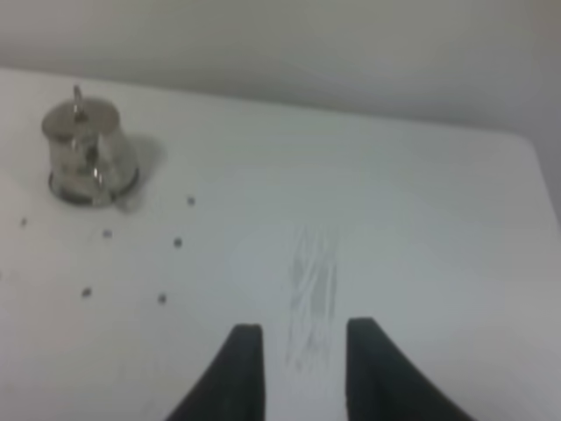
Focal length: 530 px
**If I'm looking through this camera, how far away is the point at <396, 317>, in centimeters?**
48.8 centimeters.

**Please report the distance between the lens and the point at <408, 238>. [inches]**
22.0 inches.

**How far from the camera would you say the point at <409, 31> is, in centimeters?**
66.0 centimeters.

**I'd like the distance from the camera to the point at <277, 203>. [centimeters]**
57.9 centimeters.

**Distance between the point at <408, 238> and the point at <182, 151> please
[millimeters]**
277 millimeters.

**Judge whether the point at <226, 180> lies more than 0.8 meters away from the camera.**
No.

